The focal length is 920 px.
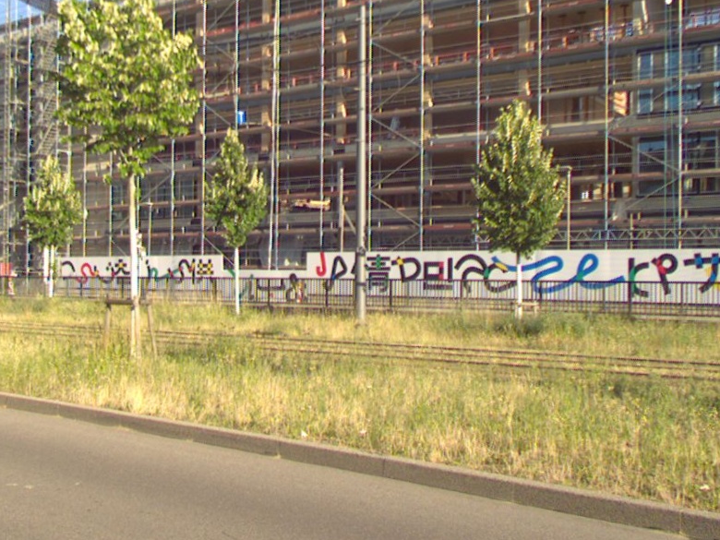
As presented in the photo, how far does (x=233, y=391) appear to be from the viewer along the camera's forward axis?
9870 mm

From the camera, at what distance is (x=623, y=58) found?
4565 centimetres

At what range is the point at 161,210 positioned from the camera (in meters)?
58.3

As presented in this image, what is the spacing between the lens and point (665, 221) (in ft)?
145

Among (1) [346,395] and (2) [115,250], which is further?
(2) [115,250]

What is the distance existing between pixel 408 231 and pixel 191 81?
3599cm

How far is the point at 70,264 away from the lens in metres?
60.0

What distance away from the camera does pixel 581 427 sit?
8.88 m

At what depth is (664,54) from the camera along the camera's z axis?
44.4 m

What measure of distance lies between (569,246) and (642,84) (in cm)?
847

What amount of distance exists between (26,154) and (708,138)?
1914 inches

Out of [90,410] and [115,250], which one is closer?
[90,410]

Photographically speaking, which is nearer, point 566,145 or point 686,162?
point 686,162

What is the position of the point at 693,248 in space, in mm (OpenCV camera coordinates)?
(14581, -922, 43688)

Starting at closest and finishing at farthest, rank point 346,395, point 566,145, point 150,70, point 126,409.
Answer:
point 126,409, point 346,395, point 150,70, point 566,145

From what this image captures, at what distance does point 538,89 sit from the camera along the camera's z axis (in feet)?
149

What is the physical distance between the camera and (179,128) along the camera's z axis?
43.0 ft

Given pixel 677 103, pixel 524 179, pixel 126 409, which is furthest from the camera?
pixel 677 103

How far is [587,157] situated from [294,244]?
16.6 metres

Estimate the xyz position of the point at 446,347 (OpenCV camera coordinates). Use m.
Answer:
(1.98, 1.79, 22.45)

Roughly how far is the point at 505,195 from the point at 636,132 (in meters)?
19.4

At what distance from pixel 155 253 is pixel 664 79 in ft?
107

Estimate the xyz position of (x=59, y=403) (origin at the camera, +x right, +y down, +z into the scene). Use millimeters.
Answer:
(-3051, 1324, 9032)
